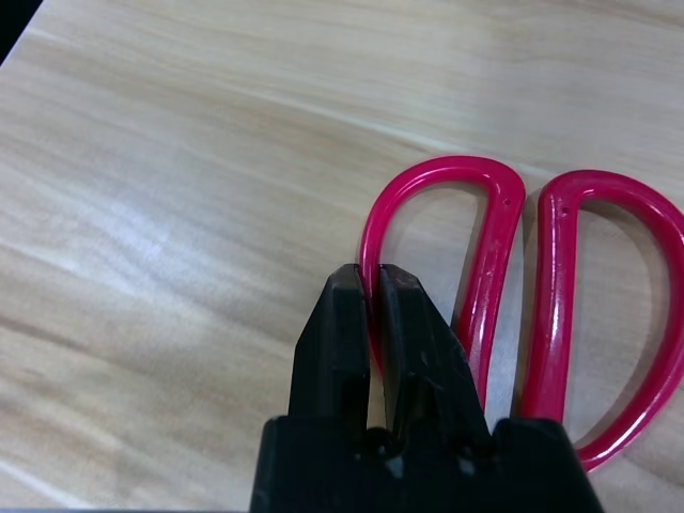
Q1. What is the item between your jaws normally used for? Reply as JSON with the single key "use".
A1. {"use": "cutting things such as paper, string or fabric"}

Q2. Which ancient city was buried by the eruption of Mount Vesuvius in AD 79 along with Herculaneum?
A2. The city was Pompeii.

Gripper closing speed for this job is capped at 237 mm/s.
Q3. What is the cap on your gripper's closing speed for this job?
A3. The closing speed is capped at 237 mm/s.

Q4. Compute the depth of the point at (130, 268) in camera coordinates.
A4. 12.9cm

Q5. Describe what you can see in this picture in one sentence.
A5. A black gripper has its jaws around one of the looped red handles of a pair of scissors on a pale, wood-grained surface.

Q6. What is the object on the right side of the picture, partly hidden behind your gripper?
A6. It is a pair of scissors with red handles.

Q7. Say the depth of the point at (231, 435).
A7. 11.2cm

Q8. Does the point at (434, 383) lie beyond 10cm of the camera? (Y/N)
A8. N

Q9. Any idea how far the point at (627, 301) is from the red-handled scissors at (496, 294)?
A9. 3.7cm

